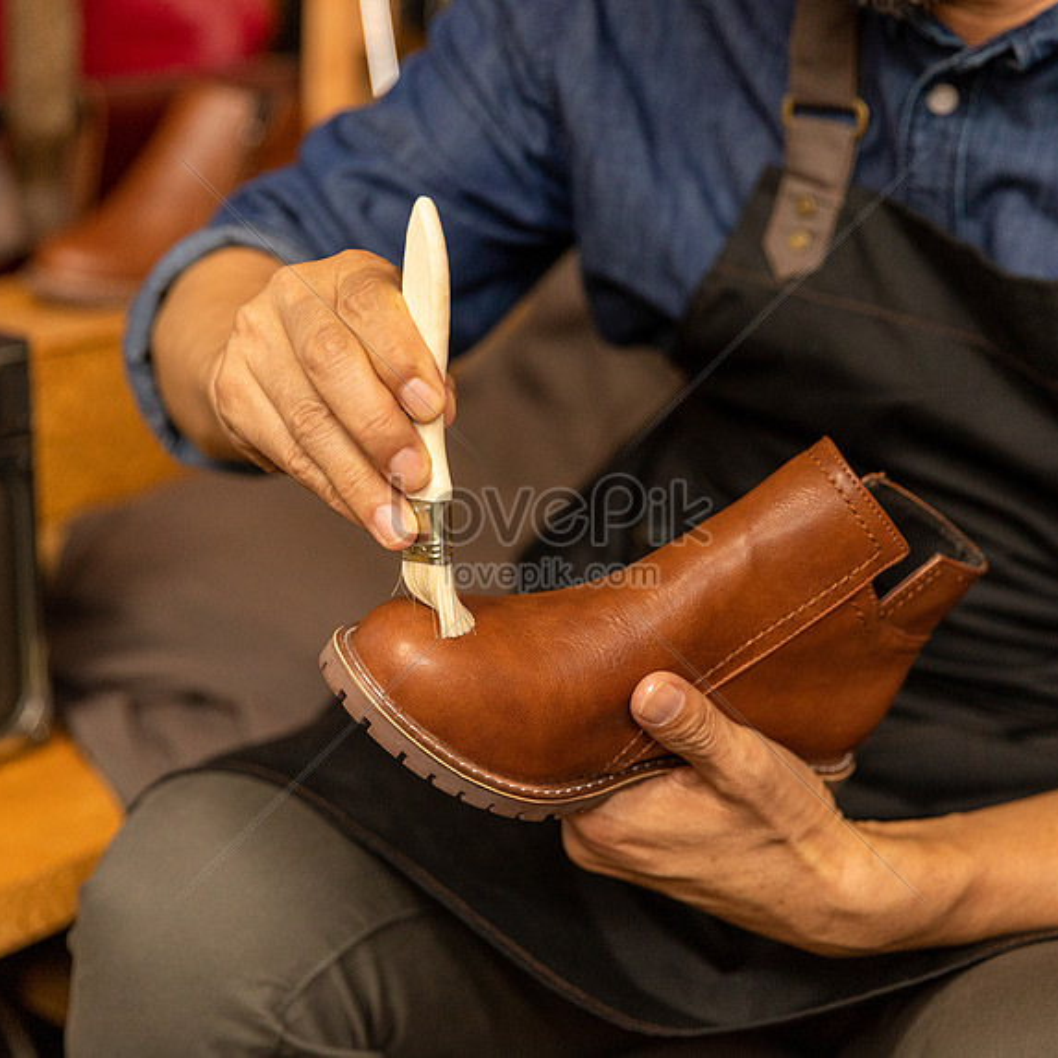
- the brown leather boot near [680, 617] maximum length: 30.6 centimetres
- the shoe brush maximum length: 19.8 centimetres
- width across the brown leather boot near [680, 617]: 9.8 centimetres
